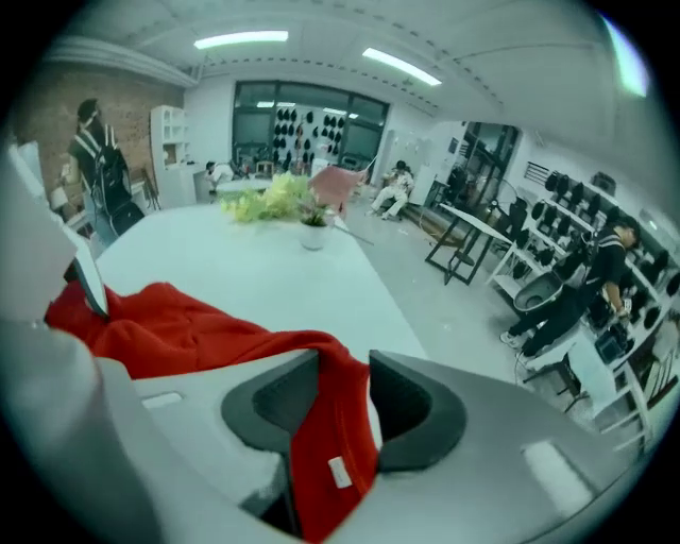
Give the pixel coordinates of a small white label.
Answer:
(337, 473)

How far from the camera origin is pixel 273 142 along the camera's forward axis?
298.2 centimetres

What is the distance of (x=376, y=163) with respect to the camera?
11.786ft

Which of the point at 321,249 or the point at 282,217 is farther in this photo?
the point at 282,217

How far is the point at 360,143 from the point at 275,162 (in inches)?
84.28

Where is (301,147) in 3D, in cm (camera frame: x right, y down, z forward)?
(-90.5, -297.0, 319.0)

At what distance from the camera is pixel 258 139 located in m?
2.852

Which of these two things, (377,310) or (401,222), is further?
(401,222)

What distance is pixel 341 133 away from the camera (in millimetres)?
3142

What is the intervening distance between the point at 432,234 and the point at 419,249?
922 millimetres

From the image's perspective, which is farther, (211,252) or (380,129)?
(380,129)

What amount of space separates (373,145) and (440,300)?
4.027 meters

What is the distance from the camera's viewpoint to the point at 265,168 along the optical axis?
317.3cm

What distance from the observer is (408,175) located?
2.957m

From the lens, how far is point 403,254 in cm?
208.4

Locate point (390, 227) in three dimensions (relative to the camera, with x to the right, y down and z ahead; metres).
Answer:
(0.923, -0.804, 2.775)

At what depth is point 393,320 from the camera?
0.619 ft

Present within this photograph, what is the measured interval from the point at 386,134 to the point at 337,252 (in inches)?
174.74
